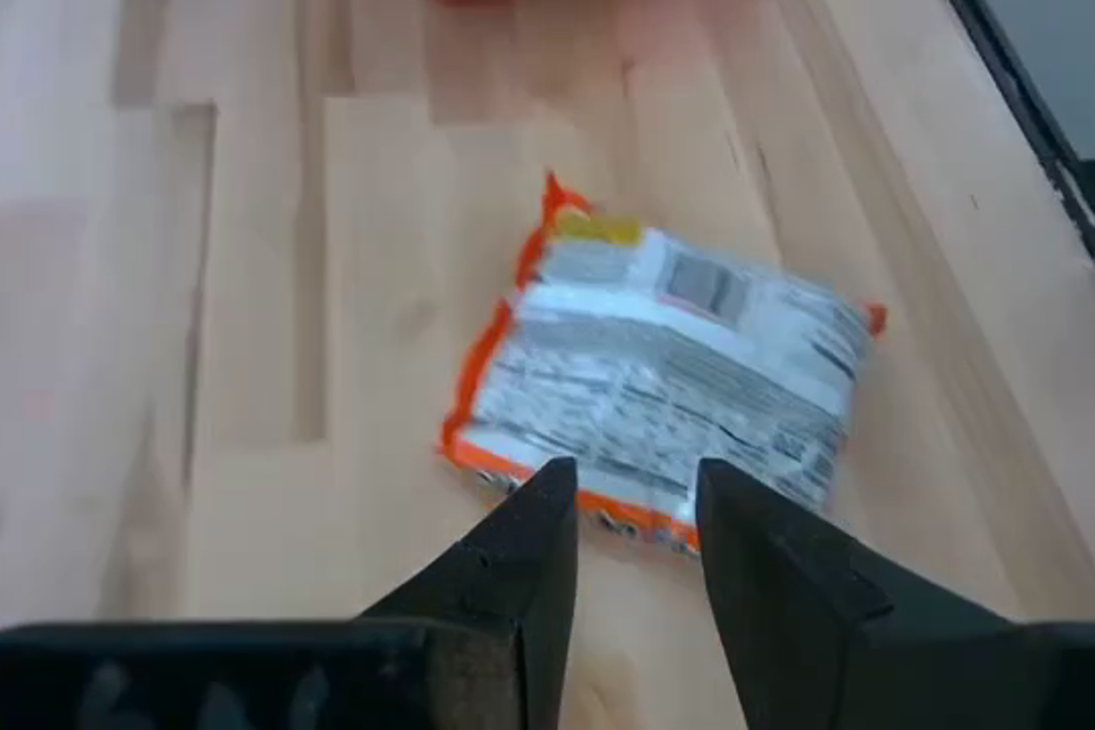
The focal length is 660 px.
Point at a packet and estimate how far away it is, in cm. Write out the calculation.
Location: (666, 355)
Edges: (494, 320), (835, 455)
Size in the image = √((835 - 494)² + (455 - 320)²) = 367 px
Physical size ≈ 12.1 cm
Distance from the camera = focal length · physical size / size in the image = 660 · 12.1 / 367 = 21.8 cm
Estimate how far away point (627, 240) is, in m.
0.222
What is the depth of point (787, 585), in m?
0.070
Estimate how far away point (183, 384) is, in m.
0.223
